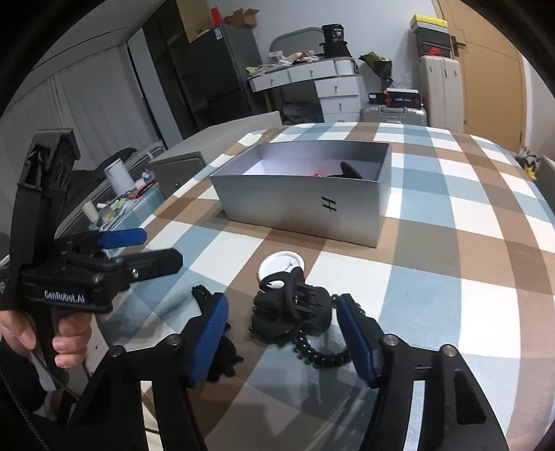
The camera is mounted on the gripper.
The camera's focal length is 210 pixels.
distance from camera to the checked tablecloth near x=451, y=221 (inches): 6.7
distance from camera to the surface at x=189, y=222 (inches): 11.5
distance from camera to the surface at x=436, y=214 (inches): 7.2
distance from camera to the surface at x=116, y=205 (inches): 31.3
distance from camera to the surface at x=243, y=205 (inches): 9.0
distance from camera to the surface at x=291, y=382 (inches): 4.4
